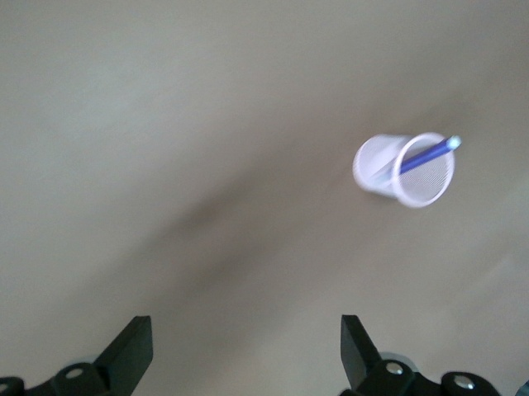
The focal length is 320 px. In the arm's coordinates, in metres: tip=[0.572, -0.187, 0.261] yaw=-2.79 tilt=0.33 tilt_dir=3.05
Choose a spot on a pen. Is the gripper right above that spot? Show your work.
Pen: pixel (426, 155)
Spot straight below the gripper: (197, 206)
Error right in the image ≈ 0.277 m
Error up in the image ≈ 0.060 m
Image right, in the arm's axes = (cos(yaw), sin(yaw)) = (cos(-2.79), sin(-2.79)) = (-0.939, -0.344)
Image up, in the arm's axes = (-sin(yaw), cos(yaw)) = (0.344, -0.939)
Move = error right × image right + error up × image up = 0.277 × (-0.939, -0.344) + 0.060 × (0.344, -0.939) = (-0.239, -0.152) m
Goal = tip + move = (0.572, -0.187) + (-0.239, -0.152) = (0.333, -0.339) m
Length of the move = √((-0.239)² + (-0.152)²) = 0.283 m
Lined up (within 0.02 m)? 0.283 ≥ 0.02, so no
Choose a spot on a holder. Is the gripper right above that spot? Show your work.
Holder: pixel (382, 167)
Spot straight below the gripper: (197, 206)
Error right in the image ≈ 0.240 m
Error up in the image ≈ 0.042 m
Image right, in the arm's axes = (cos(yaw), sin(yaw)) = (cos(-2.79), sin(-2.79)) = (-0.939, -0.344)
Image up, in the arm's axes = (-sin(yaw), cos(yaw)) = (0.344, -0.939)
Move = error right × image right + error up × image up = 0.240 × (-0.939, -0.344) + 0.042 × (0.344, -0.939) = (-0.211, -0.122) m
Goal = tip + move = (0.572, -0.187) + (-0.211, -0.122) = (0.361, -0.309) m
Length of the move = √((-0.211)² + (-0.122)²) = 0.244 m
Lined up (within 0.02 m)? 0.244 ≥ 0.02, so no
